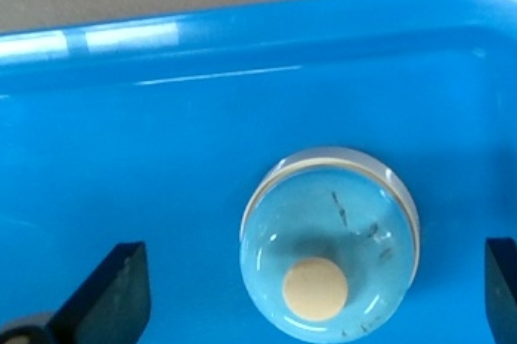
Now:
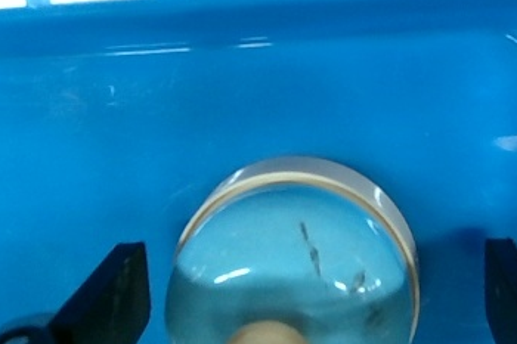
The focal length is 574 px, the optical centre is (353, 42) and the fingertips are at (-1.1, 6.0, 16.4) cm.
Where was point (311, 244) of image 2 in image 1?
[340, 206]
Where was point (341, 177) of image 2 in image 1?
[360, 160]
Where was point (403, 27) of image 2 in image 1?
[399, 49]
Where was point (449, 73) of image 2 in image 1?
[433, 80]
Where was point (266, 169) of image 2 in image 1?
[304, 156]
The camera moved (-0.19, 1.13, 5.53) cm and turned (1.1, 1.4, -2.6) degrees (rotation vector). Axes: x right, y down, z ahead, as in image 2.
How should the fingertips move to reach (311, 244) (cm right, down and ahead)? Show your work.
In image 1: (340, 206)
Lens distortion: small
Corrected for the turn = (340, 206) rotated by (-1.1, -1.4, 2.6) degrees = (318, 217)
Shift in y = 217 - 244 = -27 px
Pixels from centre = 217 - 42 = 175 px
Depth = (focal length * move down - pixels from centre * move ahead) / shift = (574 * 1.13 - 175 * 5.53) / (-27) = (648.62 - 967.75) / (-27) = -319.13 / (-27) = 11.8 cm
Right of the camera = (x - centre x) * depth / focal length = (311 - 353) * 11.8 / 574 = -0.9 cm
Down from the camera = (y - centre y) * depth / focal length = (244 - 42) * 11.8 / 574 = 4.2 cm
From the fingertips = (right, down, depth) - fingertips = (-0.9, 4.2, 11.8) - (-1.1, 6.0, 16.4) = (0.2, -1.8, -4.6) cm
Is that point where the fingertips would close? no
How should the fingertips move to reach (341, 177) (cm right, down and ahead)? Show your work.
In image 1: (360, 160)
Lens distortion: small
Corrected for the turn = (360, 160) rotated by (-1.1, -1.4, 2.6) degrees = (340, 171)
Shift in y = 171 - 177 = -6 px, too small to triangulate
Depth by eye ~ 14.4 cm
Right of the camera = (x - centre x) * depth / focal length = (341 - 353) * 14.4 / 574 = -0.3 cm
Down from the camera = (y - centre y) * depth / focal length = (177 - 42) * 14.4 / 574 = 3.4 cm
From the fingertips = (right, down, depth) - fingertips = (-0.3, 3.4, 14.4) - (-1.1, 6.0, 16.4) = (0.8, -2.6, -2.0) cm
Is that point where the fingertips would close? no
